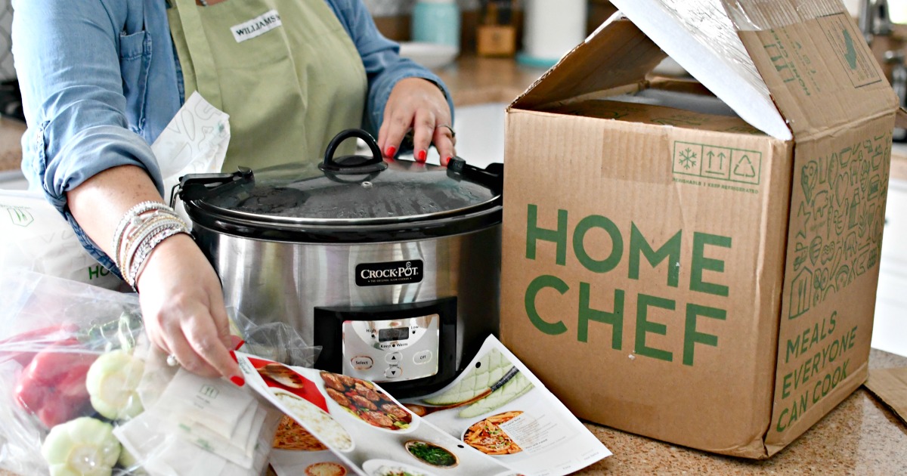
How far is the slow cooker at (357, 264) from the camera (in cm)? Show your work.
Edges: (173, 199), (502, 199)
Physical size ≈ 30.8 cm
Size in pixels = 502 - 173 = 329 px
Focal length ≈ 900 px
Depth = focal length · physical size / size in pixels = 900 · 30.8 / 329 = 84.3 cm
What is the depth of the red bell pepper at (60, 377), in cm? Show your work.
Edges: (96, 354), (41, 422)
Physical size ≈ 6.9 cm
Size in pixels = √((96 - 41)² + (422 - 354)²) = 87 px
Depth = focal length · physical size / size in pixels = 900 · 6.9 / 87 = 71.4 cm
